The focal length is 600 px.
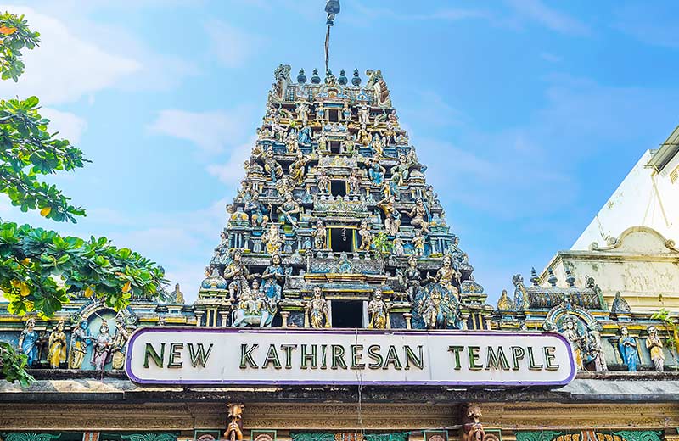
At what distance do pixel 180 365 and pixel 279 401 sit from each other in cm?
237

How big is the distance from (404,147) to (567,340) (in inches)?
481

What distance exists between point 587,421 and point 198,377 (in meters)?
9.53

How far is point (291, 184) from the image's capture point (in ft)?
73.9

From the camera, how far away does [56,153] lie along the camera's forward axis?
455 inches

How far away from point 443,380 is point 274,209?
10174 mm

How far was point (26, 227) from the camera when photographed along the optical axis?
10133 mm

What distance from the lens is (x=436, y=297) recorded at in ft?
57.0

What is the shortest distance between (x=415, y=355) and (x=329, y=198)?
8888 millimetres

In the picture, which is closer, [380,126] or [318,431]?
[318,431]

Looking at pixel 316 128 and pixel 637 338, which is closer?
pixel 637 338

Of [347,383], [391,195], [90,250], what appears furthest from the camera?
[391,195]

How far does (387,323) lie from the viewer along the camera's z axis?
17.3 meters

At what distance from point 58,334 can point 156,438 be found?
399cm

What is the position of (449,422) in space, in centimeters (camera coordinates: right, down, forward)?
(263, 485, 1428)

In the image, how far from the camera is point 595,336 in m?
17.1

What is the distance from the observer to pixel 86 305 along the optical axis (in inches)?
629

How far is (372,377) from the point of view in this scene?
1321cm

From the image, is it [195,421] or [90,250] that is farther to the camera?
[195,421]

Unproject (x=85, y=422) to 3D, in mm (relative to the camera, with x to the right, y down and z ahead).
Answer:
(-5839, 4650, 13695)

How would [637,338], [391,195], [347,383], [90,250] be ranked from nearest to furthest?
[90,250]
[347,383]
[637,338]
[391,195]

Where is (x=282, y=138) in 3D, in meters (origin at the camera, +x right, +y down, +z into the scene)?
(-2.38, -3.40, 24.78)

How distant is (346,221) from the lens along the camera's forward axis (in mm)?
20328
